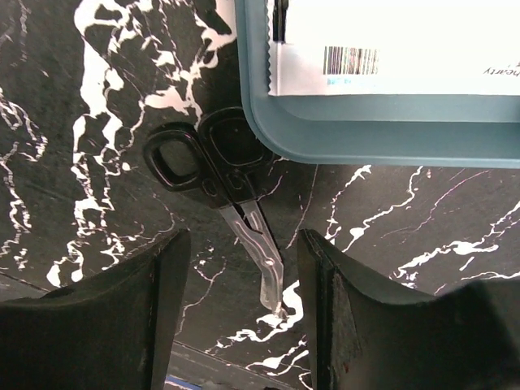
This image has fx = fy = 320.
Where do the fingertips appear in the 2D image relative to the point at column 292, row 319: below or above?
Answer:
Above.
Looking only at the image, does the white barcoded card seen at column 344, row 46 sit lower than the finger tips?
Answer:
No.
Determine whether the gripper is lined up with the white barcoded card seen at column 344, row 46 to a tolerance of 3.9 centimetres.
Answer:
No.
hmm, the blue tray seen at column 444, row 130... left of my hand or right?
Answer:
right
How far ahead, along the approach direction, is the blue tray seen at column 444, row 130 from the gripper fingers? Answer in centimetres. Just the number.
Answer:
1.2
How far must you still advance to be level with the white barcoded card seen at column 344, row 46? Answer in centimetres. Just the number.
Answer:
2.8
